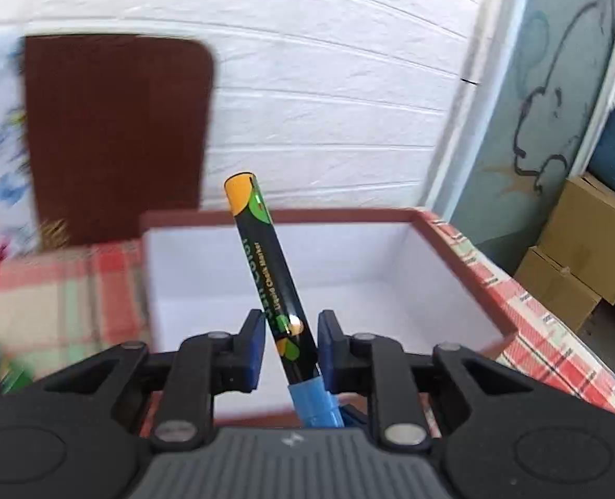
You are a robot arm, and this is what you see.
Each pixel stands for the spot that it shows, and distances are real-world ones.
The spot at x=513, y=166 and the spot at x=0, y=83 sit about 1038 mm from each other.
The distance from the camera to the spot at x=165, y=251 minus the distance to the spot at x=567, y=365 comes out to -89 mm.
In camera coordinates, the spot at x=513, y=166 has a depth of 890 mm.
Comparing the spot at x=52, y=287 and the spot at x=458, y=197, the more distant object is the spot at x=458, y=197.
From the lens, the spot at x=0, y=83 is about 248 mm away.
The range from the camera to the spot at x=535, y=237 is 1333 mm.
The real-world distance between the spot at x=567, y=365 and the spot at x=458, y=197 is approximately 448 mm.
